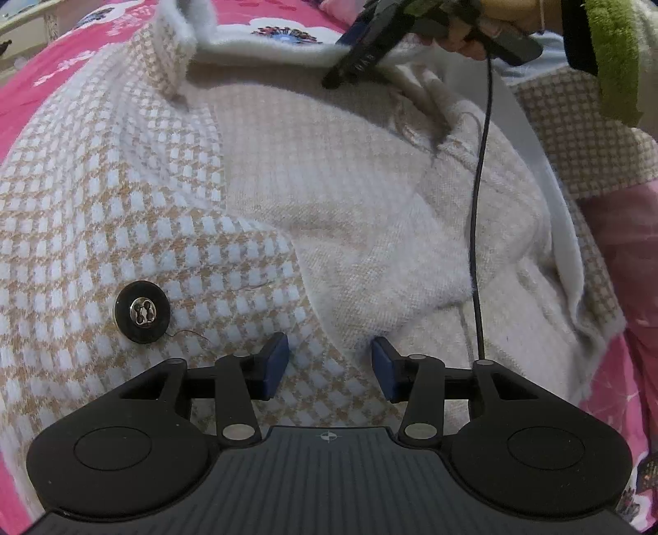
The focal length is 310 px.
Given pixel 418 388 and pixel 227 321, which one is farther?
pixel 227 321

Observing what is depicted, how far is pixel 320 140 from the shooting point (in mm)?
241

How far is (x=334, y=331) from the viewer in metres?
0.16

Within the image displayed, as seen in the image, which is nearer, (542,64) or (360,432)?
(360,432)

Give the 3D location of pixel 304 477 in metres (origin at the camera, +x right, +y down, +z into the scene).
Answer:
(-0.005, 0.038, 0.047)

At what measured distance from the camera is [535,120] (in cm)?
27.9

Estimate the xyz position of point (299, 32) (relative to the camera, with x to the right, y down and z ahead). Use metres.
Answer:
(-0.055, -0.396, 0.406)

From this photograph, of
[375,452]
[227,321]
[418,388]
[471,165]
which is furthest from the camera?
[471,165]

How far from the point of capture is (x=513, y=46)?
0.17 metres

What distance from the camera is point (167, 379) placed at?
0.258 feet

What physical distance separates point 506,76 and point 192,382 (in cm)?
42.1

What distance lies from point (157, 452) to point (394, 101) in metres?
0.34

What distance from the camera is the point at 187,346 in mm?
125

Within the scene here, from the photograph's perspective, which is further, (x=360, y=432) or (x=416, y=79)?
(x=416, y=79)

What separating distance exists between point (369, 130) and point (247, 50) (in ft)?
0.48

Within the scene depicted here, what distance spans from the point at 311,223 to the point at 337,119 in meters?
0.13

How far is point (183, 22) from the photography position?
17.3 centimetres

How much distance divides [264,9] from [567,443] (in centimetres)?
72.7

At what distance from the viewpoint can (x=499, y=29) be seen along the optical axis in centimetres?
16.3

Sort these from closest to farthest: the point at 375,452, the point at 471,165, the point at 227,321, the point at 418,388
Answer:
1. the point at 375,452
2. the point at 418,388
3. the point at 227,321
4. the point at 471,165

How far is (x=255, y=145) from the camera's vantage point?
22.4cm

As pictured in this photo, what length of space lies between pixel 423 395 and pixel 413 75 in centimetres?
32.9

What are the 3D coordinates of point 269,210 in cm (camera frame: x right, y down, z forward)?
(-3.9, -3.6, 18.9)
